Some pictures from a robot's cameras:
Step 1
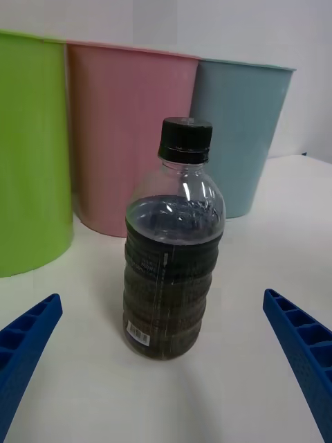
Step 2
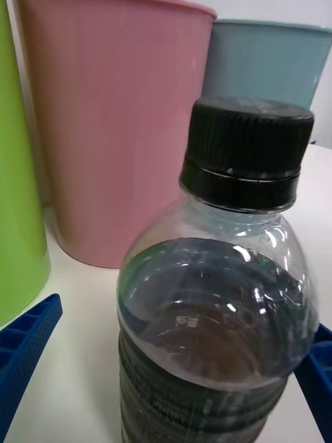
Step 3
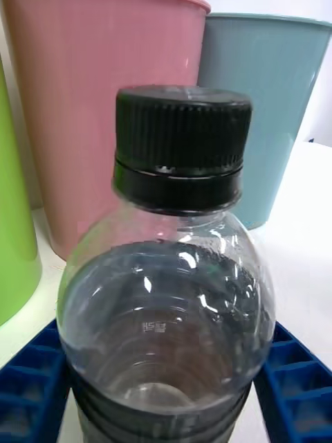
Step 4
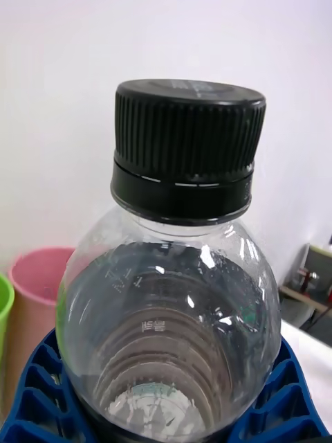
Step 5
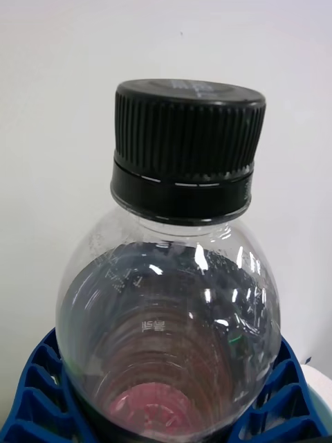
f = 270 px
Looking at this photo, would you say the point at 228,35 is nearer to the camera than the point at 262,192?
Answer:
yep
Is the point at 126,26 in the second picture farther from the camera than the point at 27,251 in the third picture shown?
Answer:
nope
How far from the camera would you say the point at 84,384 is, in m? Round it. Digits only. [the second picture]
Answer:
0.18
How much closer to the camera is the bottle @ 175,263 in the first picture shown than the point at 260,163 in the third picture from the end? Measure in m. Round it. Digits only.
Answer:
0.14
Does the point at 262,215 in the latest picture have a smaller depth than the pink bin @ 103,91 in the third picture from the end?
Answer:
nope
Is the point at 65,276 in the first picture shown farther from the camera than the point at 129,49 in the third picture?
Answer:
yep
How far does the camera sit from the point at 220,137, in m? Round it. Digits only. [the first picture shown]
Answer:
0.38
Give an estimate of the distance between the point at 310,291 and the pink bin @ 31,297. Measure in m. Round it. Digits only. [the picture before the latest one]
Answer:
1.46
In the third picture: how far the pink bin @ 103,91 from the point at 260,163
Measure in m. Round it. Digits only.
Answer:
0.19
